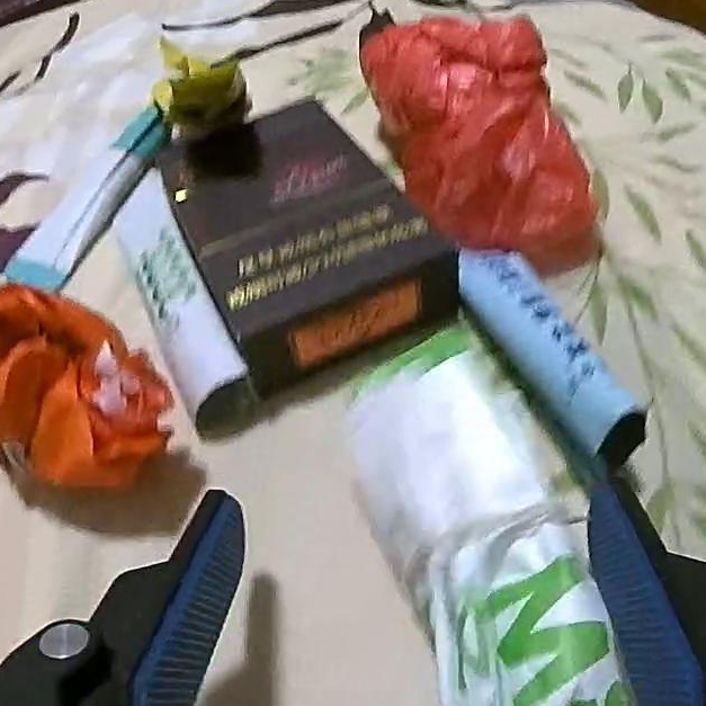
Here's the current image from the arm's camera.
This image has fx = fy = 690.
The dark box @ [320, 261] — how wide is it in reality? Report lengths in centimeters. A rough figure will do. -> Roughly 5 cm.
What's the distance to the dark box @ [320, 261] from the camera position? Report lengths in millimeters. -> The dark box @ [320, 261] sits about 158 mm away.
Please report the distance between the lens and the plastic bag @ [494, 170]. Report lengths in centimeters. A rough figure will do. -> The camera is 17 cm from the plastic bag @ [494, 170].
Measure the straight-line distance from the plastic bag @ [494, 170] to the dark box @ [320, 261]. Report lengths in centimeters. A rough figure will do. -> Straight line: 5 cm.
